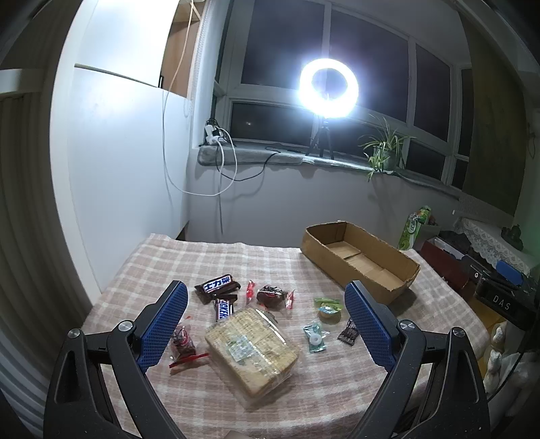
> Tell me if the dark patterned packet seen at (x=349, y=332) is farther away than pixel (x=365, y=148). Return a boolean.
False
> please estimate depth for the spot seen at (x=327, y=309)
Give it in inches.
12.2 inches.
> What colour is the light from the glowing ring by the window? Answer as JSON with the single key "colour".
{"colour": "white"}
> Which sits in front relative to the camera, the red-ended wrapper seen at (x=270, y=295) or pixel (x=170, y=212)?
The red-ended wrapper seen at (x=270, y=295).
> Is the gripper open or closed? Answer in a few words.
It is open.
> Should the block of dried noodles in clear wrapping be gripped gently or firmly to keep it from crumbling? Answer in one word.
Gently
> Looking at this photo, what's the depth of the spot seen at (x=161, y=256)? Give it in inches.
16.3 inches.
